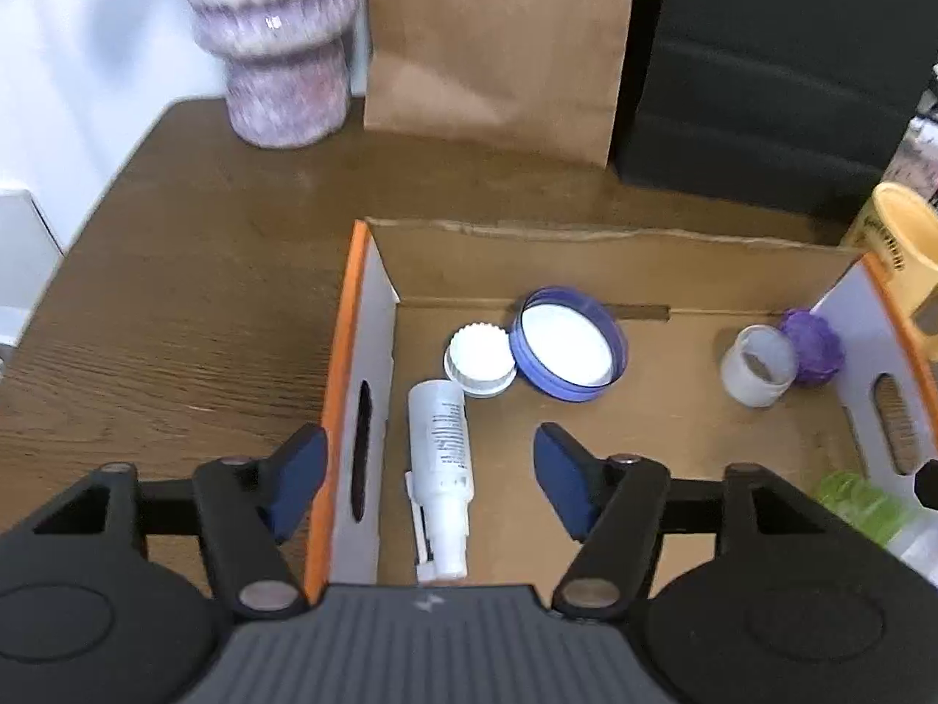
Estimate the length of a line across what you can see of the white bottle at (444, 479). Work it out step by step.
Actual size ≈ 3.1 cm
Edge pixels: (407, 484), (472, 477)
Size in pixels = √((472 - 407)² + (484 - 477)²) = 65 px
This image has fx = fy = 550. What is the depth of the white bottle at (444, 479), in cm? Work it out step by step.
Depth = focal length × actual size / size in pixels = 550 × 3.1 / 65 = 26.2 cm
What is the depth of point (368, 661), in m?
0.048
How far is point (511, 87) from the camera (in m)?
0.404
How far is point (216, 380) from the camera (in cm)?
30.3
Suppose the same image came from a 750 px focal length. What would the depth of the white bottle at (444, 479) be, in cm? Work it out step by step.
Depth = focal length × actual size / size in pixels = 750 × 3.1 / 65 = 35.8 cm
